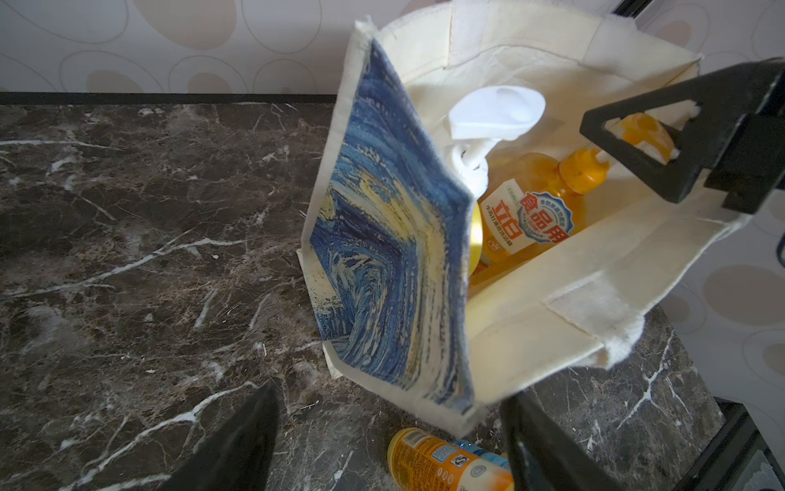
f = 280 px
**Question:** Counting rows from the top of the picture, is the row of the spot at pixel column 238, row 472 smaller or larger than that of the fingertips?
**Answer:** The row number is larger for the spot at pixel column 238, row 472.

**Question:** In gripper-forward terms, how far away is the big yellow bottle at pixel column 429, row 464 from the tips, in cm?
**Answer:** I'd say 6.3 centimetres.

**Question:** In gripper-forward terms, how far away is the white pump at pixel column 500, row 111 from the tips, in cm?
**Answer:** I'd say 6.5 centimetres.

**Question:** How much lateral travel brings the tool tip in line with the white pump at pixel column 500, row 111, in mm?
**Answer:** It's 47 millimetres to the right.

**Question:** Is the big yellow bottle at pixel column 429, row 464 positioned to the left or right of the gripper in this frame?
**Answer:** Right!

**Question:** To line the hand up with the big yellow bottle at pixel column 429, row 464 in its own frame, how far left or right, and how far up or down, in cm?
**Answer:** It's 3.3 centimetres to the right and 16.4 centimetres down.

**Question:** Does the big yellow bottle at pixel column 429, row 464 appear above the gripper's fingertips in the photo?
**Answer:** No.

